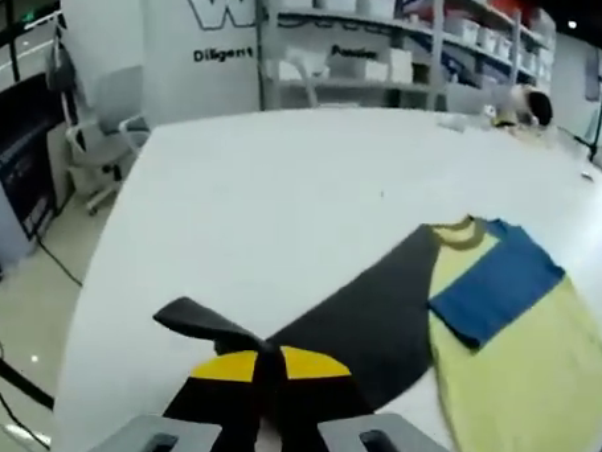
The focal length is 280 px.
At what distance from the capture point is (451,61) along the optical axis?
2.670 m

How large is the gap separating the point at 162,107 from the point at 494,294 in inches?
102.83

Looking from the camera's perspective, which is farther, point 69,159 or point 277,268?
point 69,159

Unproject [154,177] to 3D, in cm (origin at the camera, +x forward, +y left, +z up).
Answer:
(51.8, 30.1, 10.1)

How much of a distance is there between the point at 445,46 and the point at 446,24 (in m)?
0.466

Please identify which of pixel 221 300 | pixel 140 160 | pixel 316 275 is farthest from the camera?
pixel 140 160

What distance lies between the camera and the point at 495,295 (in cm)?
29.8

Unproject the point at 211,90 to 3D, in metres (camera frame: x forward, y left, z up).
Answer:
(2.187, 0.762, 1.205)

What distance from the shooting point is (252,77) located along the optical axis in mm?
2239

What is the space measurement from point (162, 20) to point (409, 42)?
96.58 inches

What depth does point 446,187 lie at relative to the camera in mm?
528

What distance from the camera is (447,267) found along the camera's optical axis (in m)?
0.340

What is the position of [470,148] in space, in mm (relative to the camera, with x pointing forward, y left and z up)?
(750, -545, 237)

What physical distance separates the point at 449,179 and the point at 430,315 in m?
0.388

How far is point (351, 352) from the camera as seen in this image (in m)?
0.243

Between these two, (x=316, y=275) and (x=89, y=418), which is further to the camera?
(x=316, y=275)

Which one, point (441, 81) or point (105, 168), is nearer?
point (105, 168)

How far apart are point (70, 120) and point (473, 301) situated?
2513mm

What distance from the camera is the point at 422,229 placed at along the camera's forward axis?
1.315 ft

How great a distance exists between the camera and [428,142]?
2.438 feet

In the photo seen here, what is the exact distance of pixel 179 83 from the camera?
2060mm

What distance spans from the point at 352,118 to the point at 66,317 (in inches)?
61.46

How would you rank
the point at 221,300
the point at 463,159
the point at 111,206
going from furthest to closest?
the point at 111,206 → the point at 463,159 → the point at 221,300
